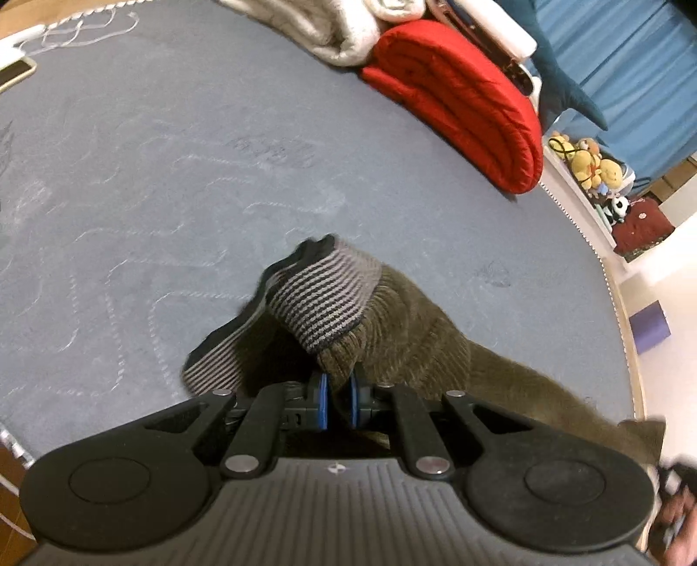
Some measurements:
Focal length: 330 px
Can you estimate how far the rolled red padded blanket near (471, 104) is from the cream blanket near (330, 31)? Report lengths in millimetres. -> 418 mm.
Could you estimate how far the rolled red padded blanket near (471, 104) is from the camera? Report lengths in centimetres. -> 68 cm.
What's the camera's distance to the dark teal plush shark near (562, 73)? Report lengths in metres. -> 0.64 m.
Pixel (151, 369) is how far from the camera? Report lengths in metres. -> 0.22 m.
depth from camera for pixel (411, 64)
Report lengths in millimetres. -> 670 mm.
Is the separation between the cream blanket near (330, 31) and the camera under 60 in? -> Yes.
